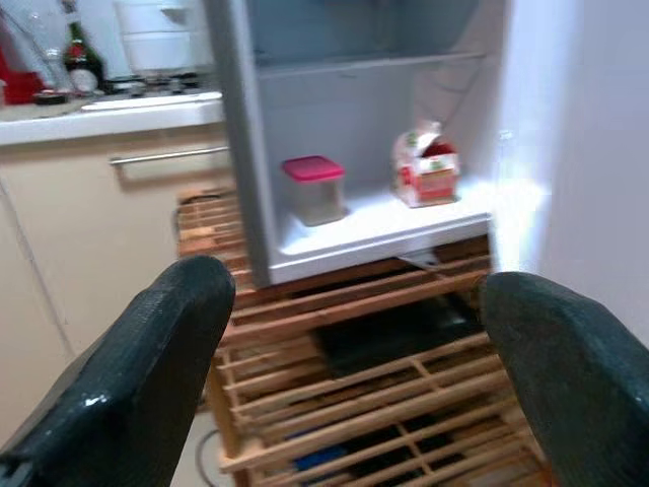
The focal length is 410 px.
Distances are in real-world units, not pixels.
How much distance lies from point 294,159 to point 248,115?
170 mm

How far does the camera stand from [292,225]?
507 millimetres

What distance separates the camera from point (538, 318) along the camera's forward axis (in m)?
0.08

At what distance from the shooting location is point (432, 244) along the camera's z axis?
49.7cm

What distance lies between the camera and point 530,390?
0.08m

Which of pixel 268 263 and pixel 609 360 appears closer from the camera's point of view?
pixel 609 360

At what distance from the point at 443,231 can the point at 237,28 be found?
31.3 cm

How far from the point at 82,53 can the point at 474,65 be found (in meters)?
0.92

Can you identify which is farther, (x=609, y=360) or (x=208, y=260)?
(x=208, y=260)

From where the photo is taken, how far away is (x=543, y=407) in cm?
7.9

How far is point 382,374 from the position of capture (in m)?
0.59

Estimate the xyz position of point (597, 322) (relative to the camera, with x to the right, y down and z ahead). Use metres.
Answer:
(0.045, 0.012, 0.068)

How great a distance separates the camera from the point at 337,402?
0.57 m

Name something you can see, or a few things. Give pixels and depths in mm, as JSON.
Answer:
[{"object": "pink lid", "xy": [313, 168], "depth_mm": 499}]

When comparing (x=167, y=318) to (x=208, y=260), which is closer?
(x=167, y=318)

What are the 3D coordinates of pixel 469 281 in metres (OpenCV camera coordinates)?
(0.158, 0.038, 0.461)

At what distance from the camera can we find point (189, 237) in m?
0.59

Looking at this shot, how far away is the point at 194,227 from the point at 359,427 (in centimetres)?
37.8
